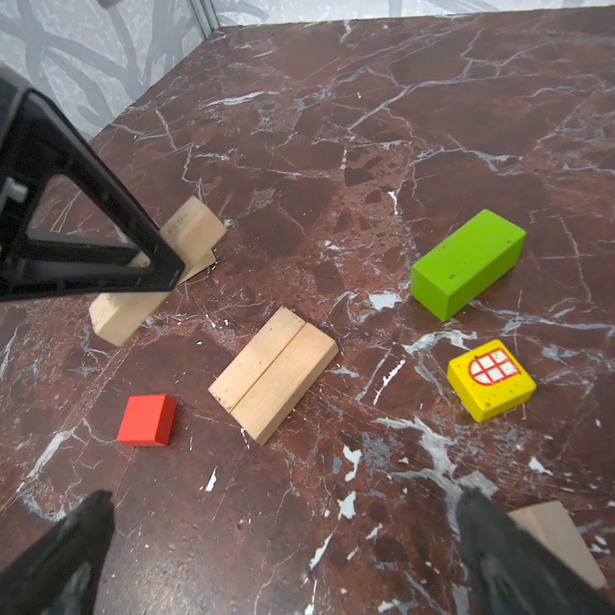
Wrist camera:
> Which side of the image, left or right, is farther from the green bar located at x=476, y=254?
left
> Scanning the image left to right, which of the red cube located at x=145, y=428 or the plain plank located at x=241, y=374 would the arm reach last?
the plain plank
> If I flick the green bar located at x=476, y=254 sideways toward whichever left-or-right border of the image is farthest, does it go left or right?
left
> Is the gripper's right side, from the camera's view, the side facing the red cube located at x=145, y=428?
no
